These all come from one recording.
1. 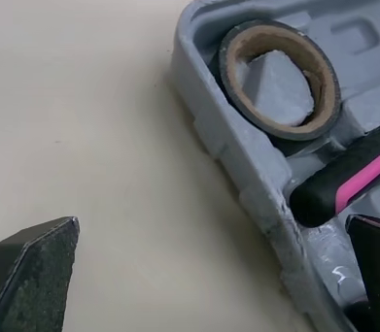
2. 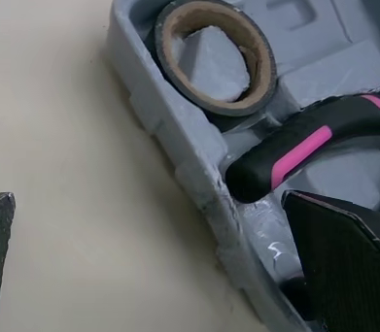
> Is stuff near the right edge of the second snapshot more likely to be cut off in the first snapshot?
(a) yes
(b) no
a
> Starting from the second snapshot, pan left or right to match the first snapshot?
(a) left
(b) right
a
